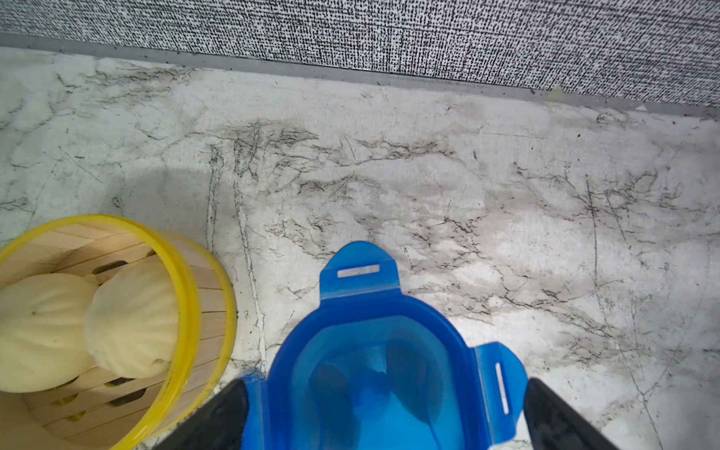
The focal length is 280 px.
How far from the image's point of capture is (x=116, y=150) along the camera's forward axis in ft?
0.960

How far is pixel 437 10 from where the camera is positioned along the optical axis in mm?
258

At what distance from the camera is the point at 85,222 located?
213 mm

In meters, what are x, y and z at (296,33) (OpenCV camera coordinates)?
(-0.065, -0.185, 0.298)

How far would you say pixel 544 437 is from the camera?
7.5 centimetres

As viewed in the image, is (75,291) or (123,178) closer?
(75,291)

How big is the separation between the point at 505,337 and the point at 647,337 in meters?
0.128

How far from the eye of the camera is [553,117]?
0.279 m

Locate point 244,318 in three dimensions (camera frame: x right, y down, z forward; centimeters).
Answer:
(-10.2, 7.9, 25.1)

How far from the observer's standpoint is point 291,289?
0.253m

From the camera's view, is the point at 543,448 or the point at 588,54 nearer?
the point at 543,448

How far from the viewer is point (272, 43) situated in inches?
12.26

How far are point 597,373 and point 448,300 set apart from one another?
0.458 ft

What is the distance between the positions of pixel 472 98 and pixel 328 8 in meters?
0.164

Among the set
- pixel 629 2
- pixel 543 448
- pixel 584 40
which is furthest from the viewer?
pixel 584 40

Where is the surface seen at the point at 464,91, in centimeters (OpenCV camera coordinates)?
(11.2, -13.3, 29.2)

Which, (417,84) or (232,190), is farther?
(417,84)

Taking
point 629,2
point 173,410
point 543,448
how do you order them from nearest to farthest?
point 543,448, point 173,410, point 629,2

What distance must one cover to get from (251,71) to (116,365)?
0.270 meters

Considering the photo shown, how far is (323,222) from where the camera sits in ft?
0.868

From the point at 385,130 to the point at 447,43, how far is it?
0.337 ft

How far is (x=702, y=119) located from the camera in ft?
0.889

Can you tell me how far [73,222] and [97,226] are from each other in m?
0.012
